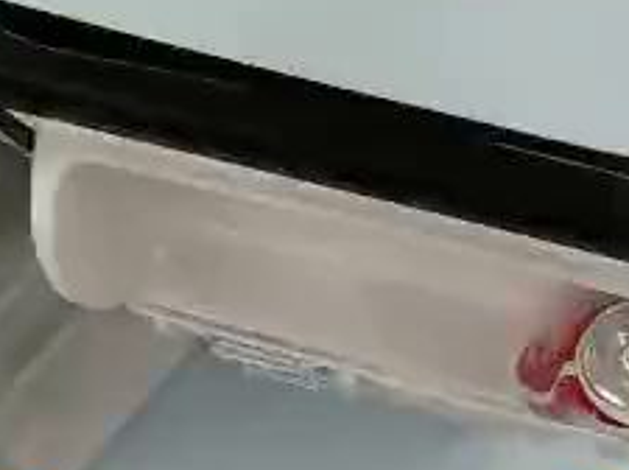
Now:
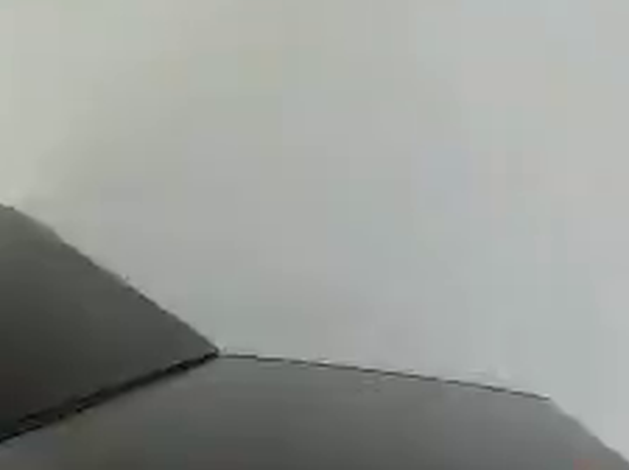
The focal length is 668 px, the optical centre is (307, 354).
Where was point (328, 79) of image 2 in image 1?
[382, 70]
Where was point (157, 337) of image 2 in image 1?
hidden
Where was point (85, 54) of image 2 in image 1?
[170, 20]
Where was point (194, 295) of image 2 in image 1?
hidden
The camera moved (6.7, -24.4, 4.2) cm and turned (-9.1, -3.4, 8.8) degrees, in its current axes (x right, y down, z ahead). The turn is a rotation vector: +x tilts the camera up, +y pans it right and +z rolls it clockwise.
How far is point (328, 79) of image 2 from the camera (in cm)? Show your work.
Match in image 1: (382, 70)
Lens distortion: small
Without the rotation = (382, 70) rotated by (9.1, 3.4, -8.8) degrees = (373, -80)
Disparity in y = -80 - 79 = -159 px
Pixels from centre = -80 - 354 = -434 px
Depth = (focal length · move down - pixels from centre · move ahead) / disparity = (668 · (-24.4) - (-434) · 4.2) / (-159) = (-16299.2 - (-1822.8)) / (-159) = -14476.4 / (-159) = 91.0 cm
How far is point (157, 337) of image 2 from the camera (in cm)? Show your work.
Match in image 1: hidden, so can't triangulate
Estimated depth ≈ 84.4 cm
